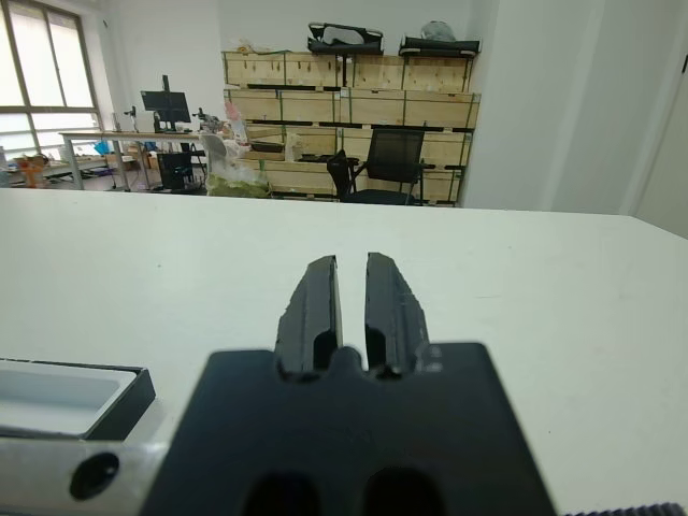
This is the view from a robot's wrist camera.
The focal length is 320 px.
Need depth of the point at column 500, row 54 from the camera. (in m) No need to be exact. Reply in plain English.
The range from the camera to the point at column 500, row 54 is 2.2 metres.
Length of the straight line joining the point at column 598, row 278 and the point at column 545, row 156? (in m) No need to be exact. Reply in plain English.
The 3D distance between the point at column 598, row 278 and the point at column 545, row 156 comes to 2.4 metres.
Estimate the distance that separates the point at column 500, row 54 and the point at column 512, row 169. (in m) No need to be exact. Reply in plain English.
The 3D distance between the point at column 500, row 54 and the point at column 512, row 169 comes to 0.8 metres.
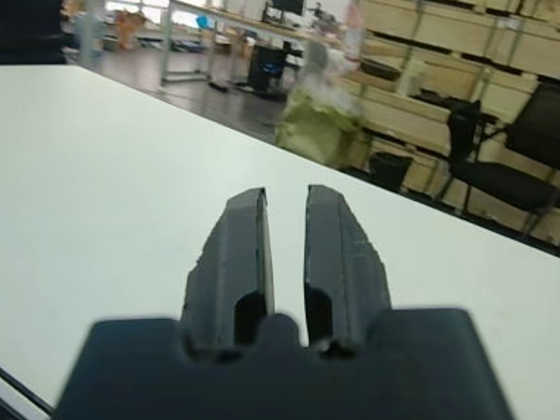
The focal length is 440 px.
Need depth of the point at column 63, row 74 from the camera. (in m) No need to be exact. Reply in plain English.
The range from the camera to the point at column 63, row 74 is 0.9 metres.
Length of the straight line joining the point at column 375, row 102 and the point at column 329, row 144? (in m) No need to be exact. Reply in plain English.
The 3D distance between the point at column 375, row 102 and the point at column 329, row 144 comes to 0.5 metres.
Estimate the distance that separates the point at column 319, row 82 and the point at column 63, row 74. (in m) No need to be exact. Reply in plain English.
The 3D distance between the point at column 319, row 82 and the point at column 63, row 74 comes to 2.1 metres.
